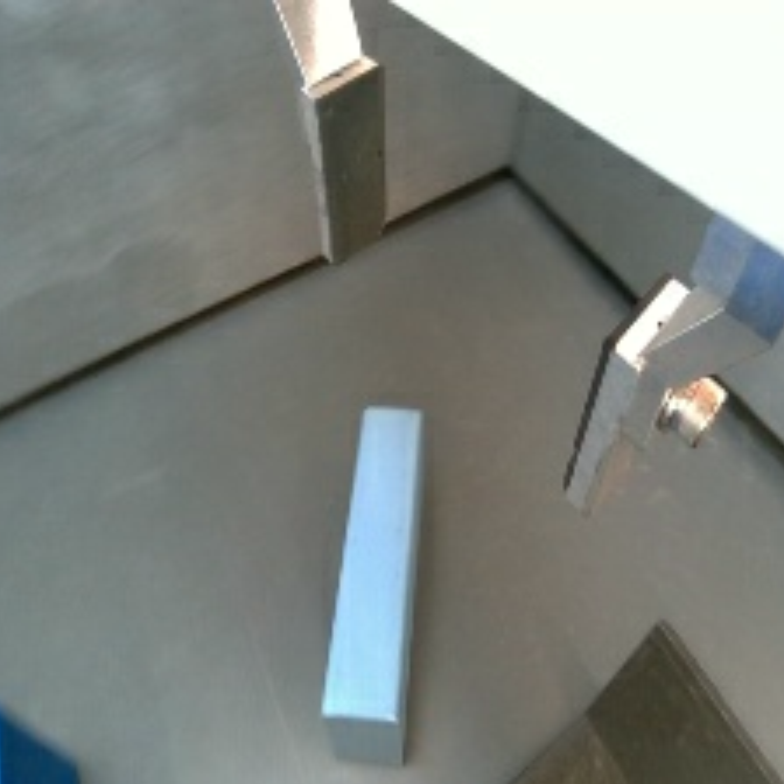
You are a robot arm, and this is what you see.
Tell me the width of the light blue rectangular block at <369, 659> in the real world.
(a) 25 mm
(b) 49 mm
(a)
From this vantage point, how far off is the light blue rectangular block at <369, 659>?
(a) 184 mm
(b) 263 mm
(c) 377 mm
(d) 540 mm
(a)
